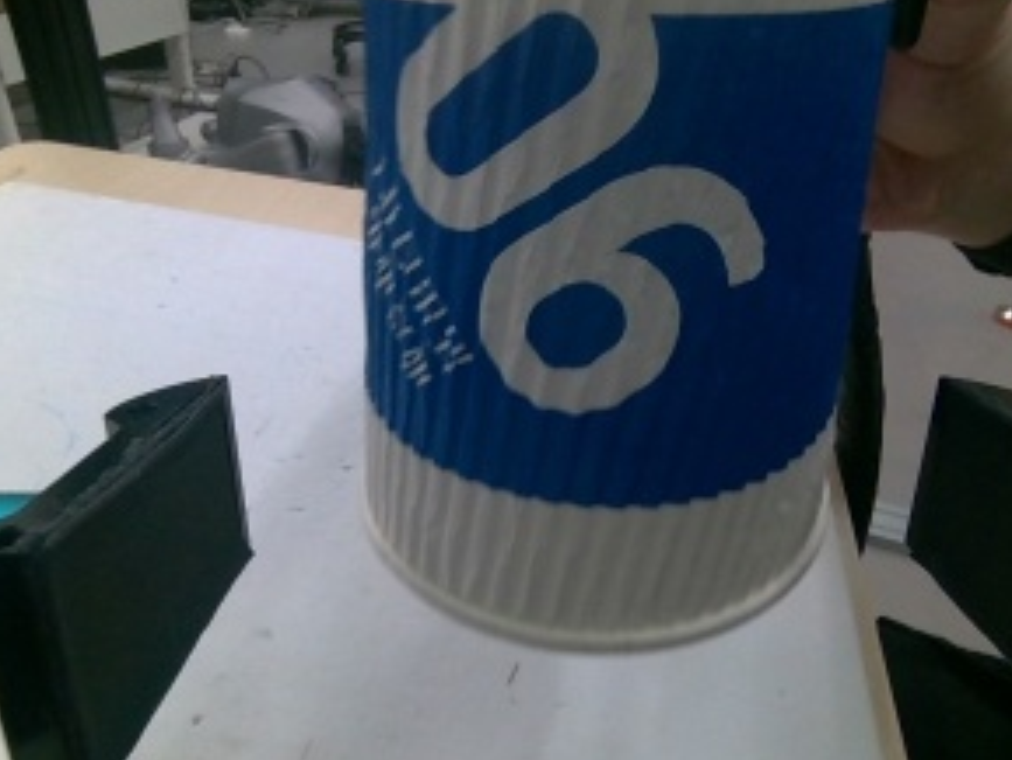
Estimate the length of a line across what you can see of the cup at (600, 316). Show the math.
True span ≈ 6.0 cm
Endpoints: (369, 316), (845, 316)
Span in pixels = 845 − 369 = 476 px
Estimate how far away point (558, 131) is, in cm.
7.6
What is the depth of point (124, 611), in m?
0.073
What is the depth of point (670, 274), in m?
0.081
